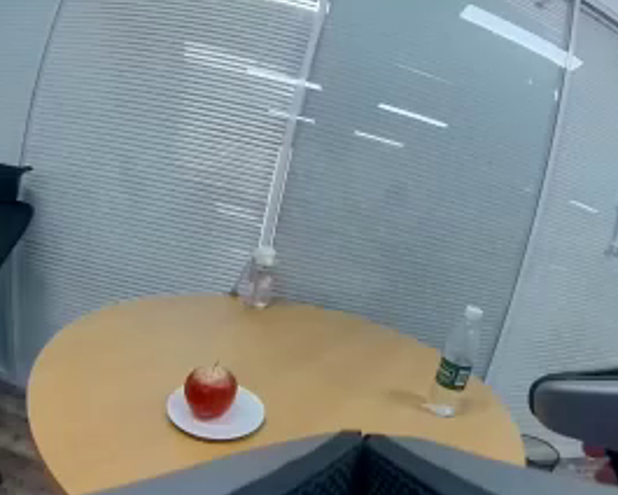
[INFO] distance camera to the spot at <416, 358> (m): 0.88
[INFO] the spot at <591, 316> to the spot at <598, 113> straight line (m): 1.00
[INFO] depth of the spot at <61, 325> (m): 1.31
